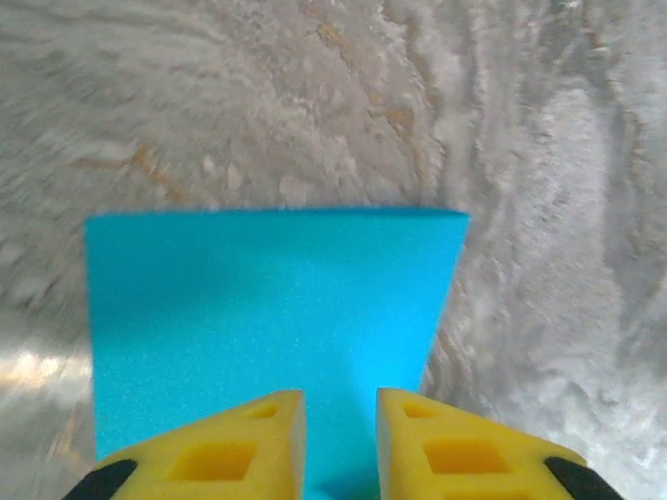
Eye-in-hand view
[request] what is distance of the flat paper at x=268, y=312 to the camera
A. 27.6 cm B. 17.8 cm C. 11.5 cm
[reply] C. 11.5 cm
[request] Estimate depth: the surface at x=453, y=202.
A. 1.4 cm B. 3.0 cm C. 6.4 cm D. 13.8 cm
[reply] D. 13.8 cm
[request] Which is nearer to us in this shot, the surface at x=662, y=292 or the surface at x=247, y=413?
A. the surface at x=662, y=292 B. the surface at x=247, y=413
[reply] B. the surface at x=247, y=413
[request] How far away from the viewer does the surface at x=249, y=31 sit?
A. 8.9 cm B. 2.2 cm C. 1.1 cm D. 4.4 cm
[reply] A. 8.9 cm
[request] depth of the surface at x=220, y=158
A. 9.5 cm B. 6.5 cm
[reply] A. 9.5 cm
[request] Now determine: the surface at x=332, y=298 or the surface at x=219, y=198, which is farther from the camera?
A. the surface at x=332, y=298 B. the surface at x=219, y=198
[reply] A. the surface at x=332, y=298
